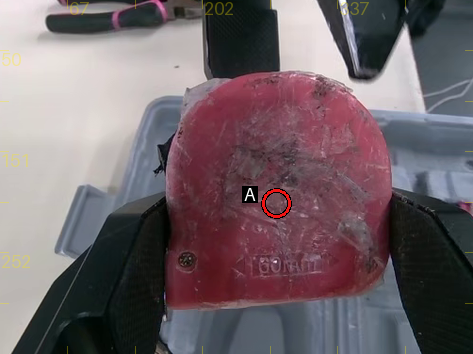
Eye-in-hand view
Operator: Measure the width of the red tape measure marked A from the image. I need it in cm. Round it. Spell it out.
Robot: Six centimetres
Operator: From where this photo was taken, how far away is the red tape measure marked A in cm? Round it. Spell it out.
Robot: Nine centimetres
